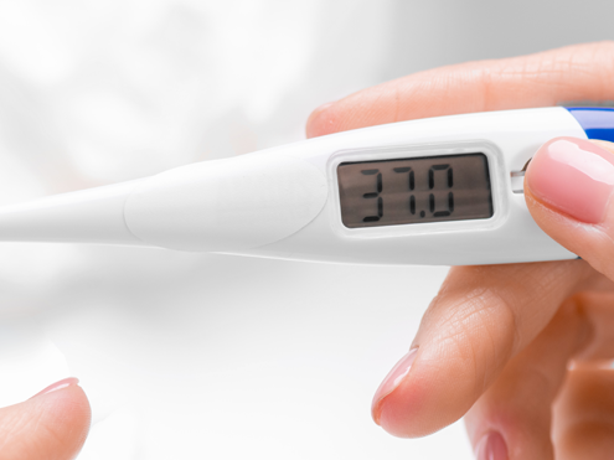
Input: What is the direct line distance between the digital display screen near (414, 191) and point (165, 128)? (in centimetres) Just the number.
Output: 7.3
Input: How far is point (287, 174) away from point (13, 275)? (in centimetres) Just the number.
Output: 7.4
Input: For this image, determine the depth of the digital display screen. (in centimetres) Just the number.
Output: 13.2
Input: Estimate depth: point (13, 275). (in centimetres) Just the number.
Output: 18.4
Input: Which sits in front relative to the camera, point (165, 128) or point (287, 174)?
Output: point (287, 174)
Input: is point (45, 67) closer than 10 cm to the camera
Reply YES or NO.
Output: NO
